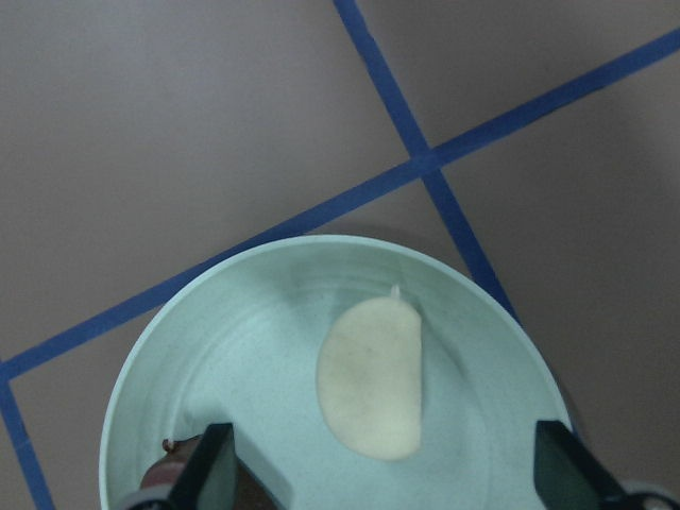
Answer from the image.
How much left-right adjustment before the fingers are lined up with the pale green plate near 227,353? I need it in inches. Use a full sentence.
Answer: The left/right displacement of the pale green plate near 227,353 relative to the tool tip is 3 in left.
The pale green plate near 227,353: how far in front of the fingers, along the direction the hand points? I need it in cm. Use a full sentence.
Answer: Counting only the direction the gripper points, the pale green plate near 227,353 is ahead of the jaw tips by 7 cm.
